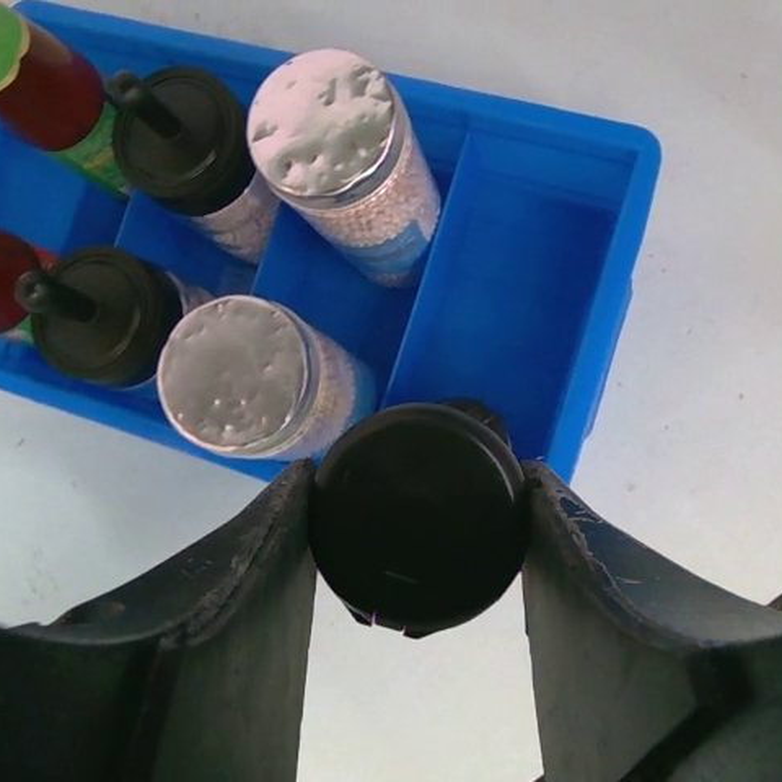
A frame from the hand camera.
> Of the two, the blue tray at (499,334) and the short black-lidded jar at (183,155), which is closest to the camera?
short black-lidded jar
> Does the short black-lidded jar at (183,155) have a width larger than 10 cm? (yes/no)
no
